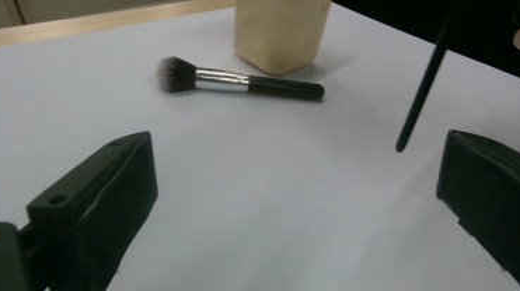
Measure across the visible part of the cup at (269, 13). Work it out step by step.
Physical size ≈ 9.5 cm
Edges: (236, 11), (325, 18)
Size in pixels = √((325 - 236)² + (18 - 11)²) = 89 px
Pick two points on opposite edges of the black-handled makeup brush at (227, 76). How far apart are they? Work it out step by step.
Physical size ≈ 13.5 cm
Edges: (159, 73), (298, 81)
Size in pixels = √((298 - 159)² + (81 - 73)²) = 139 px
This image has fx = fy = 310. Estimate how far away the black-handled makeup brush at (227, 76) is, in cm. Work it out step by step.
Distance from the camera = focal length × physical size / size in pixels = 310 × 13.5 / 139 = 30.1 cm
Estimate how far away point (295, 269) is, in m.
0.176
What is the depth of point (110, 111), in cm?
25.8
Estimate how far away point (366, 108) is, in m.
0.317
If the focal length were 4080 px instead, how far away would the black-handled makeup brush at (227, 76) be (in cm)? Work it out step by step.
Distance from the camera = focal length × physical size / size in pixels = 4080 × 13.5 / 139 = 396.3 cm
